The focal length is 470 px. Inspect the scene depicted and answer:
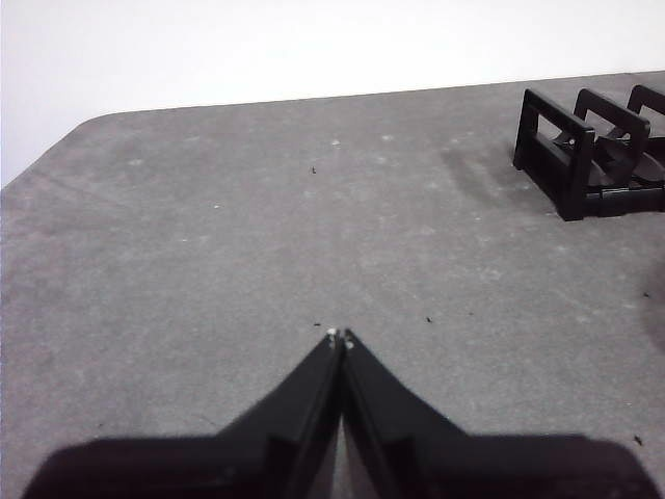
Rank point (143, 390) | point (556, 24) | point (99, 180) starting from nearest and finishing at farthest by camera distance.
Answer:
point (143, 390), point (99, 180), point (556, 24)

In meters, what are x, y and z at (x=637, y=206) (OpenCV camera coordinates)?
(0.250, -0.037, 0.399)

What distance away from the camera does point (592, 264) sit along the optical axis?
0.346 metres

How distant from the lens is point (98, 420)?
258mm

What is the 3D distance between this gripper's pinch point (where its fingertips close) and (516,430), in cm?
15.2

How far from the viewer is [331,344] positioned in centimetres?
11.9

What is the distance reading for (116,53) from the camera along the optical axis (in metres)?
0.696

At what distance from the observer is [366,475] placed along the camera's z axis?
89mm

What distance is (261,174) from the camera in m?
0.518

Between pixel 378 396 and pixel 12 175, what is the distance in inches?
34.26

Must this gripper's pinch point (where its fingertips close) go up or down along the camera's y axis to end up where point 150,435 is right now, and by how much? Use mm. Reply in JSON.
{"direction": "down", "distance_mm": 70}

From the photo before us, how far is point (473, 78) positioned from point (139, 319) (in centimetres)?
64.6

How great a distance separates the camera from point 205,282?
35.7 centimetres

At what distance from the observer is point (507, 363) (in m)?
0.274

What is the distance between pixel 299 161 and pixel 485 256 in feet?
0.860

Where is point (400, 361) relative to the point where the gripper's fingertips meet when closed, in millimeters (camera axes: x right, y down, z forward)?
(36, 39, 148)

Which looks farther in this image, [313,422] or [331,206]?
[331,206]

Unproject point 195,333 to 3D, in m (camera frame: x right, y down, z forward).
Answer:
(-0.095, 0.055, 0.311)

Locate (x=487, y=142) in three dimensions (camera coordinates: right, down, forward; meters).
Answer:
(0.173, -0.126, 0.555)

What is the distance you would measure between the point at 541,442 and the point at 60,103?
33.14 inches

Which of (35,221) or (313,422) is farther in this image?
(35,221)

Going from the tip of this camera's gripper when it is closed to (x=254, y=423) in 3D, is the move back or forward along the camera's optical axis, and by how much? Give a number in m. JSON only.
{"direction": "back", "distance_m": 0.050}

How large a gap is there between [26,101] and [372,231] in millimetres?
626

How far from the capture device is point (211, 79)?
28.62 inches

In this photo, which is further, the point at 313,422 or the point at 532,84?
the point at 532,84

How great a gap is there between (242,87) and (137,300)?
1.606ft

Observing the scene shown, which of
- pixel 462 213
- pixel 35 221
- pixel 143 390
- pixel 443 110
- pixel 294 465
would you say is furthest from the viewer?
pixel 443 110
